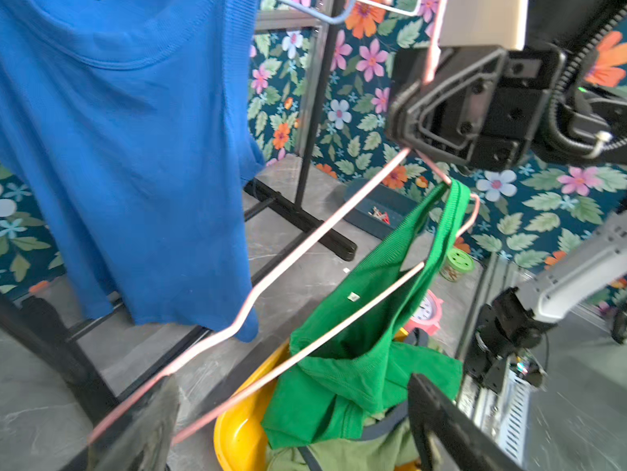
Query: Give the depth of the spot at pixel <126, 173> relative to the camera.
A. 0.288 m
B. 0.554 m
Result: A
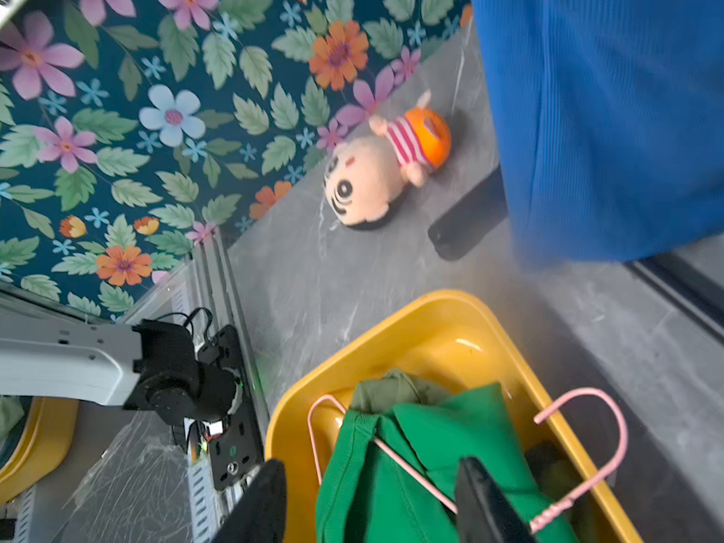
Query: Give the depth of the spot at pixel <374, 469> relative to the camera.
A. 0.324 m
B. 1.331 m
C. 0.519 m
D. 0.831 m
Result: A
